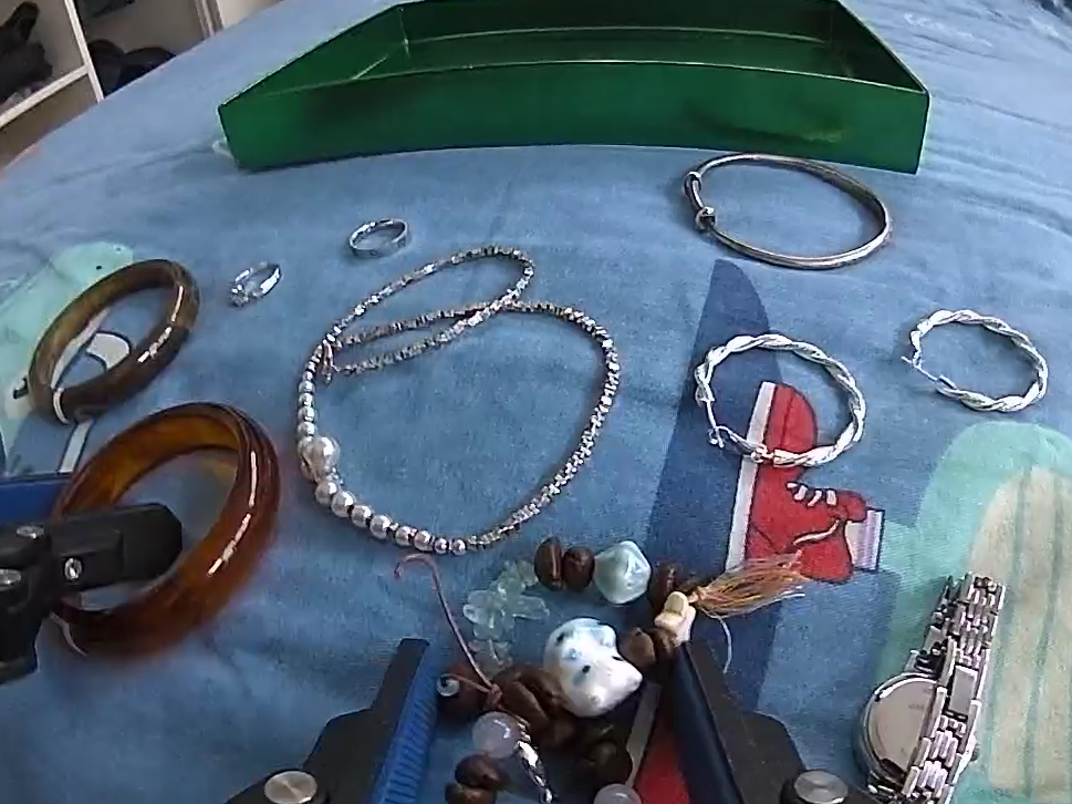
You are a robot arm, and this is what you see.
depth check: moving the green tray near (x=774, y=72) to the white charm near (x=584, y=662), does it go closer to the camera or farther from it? closer
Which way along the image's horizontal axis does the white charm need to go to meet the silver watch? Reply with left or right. right
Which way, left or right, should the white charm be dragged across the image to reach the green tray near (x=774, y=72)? right
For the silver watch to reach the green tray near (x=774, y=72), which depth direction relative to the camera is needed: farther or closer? farther
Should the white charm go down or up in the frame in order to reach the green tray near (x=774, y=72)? up
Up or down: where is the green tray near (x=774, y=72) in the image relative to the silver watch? up
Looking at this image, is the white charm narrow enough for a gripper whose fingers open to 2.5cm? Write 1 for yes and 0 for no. 1
